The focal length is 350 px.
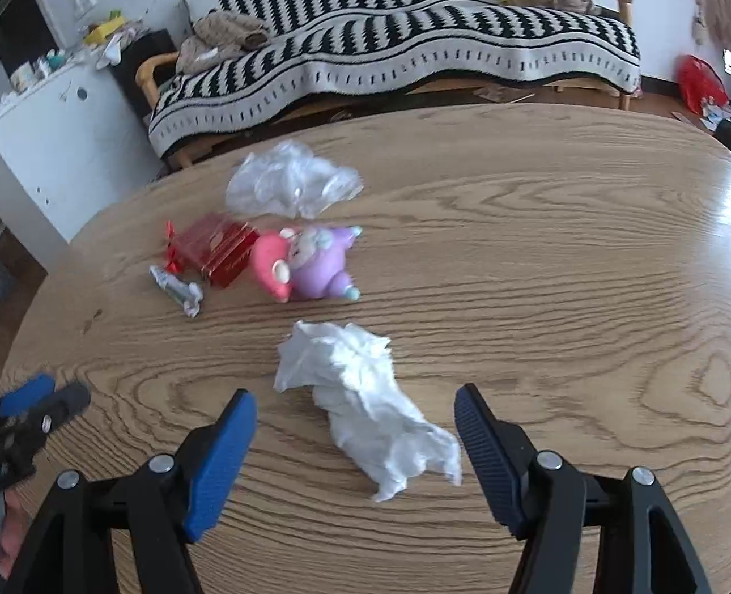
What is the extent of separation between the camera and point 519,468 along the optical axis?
7.0cm

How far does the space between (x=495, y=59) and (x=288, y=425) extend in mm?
1016

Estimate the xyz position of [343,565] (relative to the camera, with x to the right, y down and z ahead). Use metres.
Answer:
(-0.011, 0.140, 0.142)

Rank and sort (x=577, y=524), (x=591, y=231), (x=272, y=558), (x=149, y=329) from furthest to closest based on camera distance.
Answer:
(x=149, y=329)
(x=591, y=231)
(x=272, y=558)
(x=577, y=524)

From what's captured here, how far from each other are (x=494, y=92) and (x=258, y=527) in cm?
176.1

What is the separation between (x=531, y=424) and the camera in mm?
166

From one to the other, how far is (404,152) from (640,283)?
0.866 ft

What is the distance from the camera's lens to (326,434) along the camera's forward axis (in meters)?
0.191

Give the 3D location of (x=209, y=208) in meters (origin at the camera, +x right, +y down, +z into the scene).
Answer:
(-0.187, -0.108, 0.381)

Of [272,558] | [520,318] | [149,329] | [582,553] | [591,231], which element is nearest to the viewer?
[582,553]

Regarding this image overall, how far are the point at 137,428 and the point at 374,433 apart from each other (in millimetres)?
197

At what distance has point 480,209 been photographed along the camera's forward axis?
27.3cm

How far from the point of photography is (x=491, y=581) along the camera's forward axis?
12.0 cm

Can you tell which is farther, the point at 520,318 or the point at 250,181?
the point at 250,181

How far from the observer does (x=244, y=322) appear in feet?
0.843

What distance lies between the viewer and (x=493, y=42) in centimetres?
71.8

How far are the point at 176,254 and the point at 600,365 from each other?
1.200 ft

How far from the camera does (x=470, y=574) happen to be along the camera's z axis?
0.413 feet

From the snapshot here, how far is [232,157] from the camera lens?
0.454m

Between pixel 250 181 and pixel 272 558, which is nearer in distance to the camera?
pixel 272 558

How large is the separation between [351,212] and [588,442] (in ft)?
0.849

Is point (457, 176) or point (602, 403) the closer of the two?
point (602, 403)

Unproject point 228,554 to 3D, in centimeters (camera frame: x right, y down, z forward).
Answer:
(-8.0, 15.2, 15.3)
